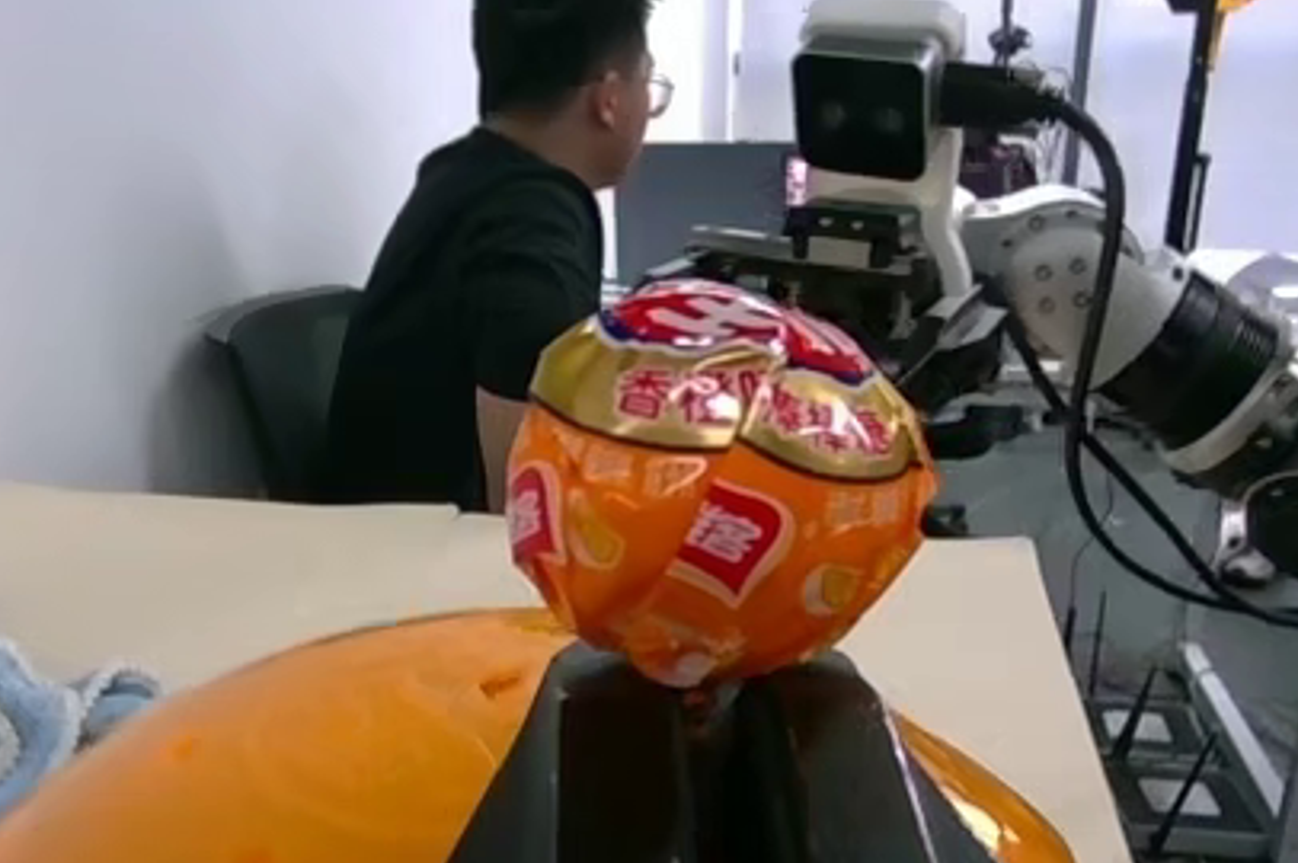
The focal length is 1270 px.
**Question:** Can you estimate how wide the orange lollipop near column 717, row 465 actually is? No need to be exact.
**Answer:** 1 in.

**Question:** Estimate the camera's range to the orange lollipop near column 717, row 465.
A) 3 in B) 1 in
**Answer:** A

